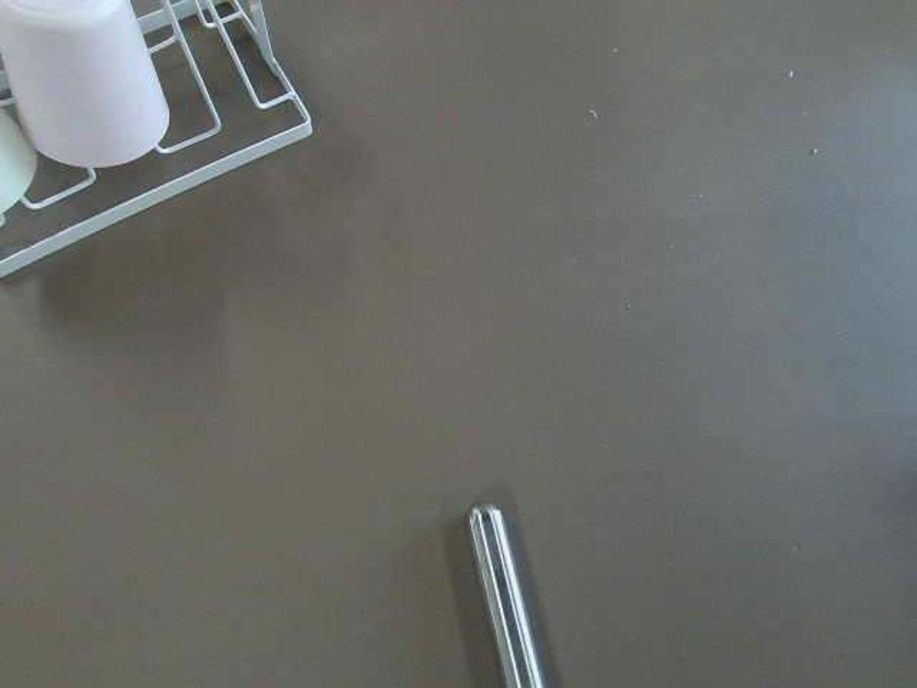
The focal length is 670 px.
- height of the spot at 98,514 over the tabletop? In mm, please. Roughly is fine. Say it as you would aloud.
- Zero millimetres.
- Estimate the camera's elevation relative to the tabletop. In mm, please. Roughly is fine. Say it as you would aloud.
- Four hundred seventeen millimetres.
